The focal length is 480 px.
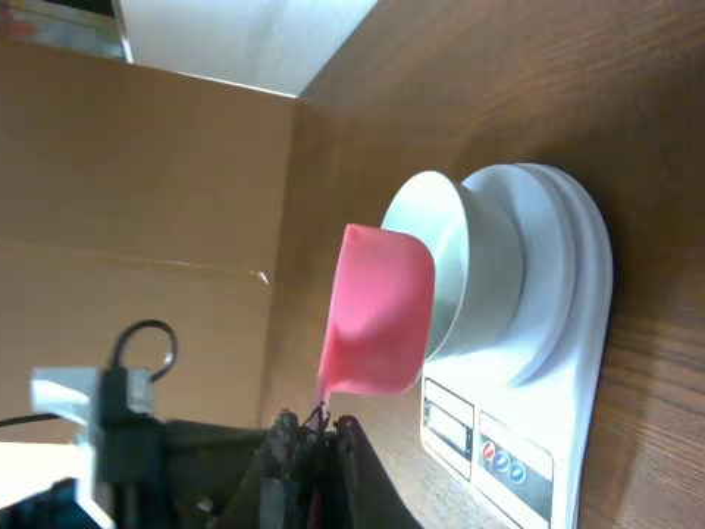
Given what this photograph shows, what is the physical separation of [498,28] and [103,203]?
859mm

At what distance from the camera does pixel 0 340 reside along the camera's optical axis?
910mm

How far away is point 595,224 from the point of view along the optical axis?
0.849 ft

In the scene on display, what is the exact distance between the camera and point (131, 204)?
0.98 metres

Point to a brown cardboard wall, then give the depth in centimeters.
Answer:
(82, 163), 94.9 centimeters

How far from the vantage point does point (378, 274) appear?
0.11m

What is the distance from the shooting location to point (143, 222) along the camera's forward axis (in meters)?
0.99

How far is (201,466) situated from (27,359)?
0.89m

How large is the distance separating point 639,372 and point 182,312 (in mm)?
937

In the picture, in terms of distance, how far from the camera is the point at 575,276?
255 millimetres

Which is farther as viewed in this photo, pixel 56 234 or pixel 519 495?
pixel 56 234

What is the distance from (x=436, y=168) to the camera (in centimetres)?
45.8

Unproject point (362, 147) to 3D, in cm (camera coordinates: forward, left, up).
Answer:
(65.6, -1.2, 16.0)

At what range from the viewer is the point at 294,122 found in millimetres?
1077

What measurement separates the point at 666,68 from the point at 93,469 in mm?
352

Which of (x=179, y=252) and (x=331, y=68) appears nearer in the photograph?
(x=331, y=68)

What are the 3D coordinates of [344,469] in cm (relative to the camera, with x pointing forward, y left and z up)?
(7.0, 0.1, -3.0)

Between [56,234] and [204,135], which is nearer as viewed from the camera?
[56,234]
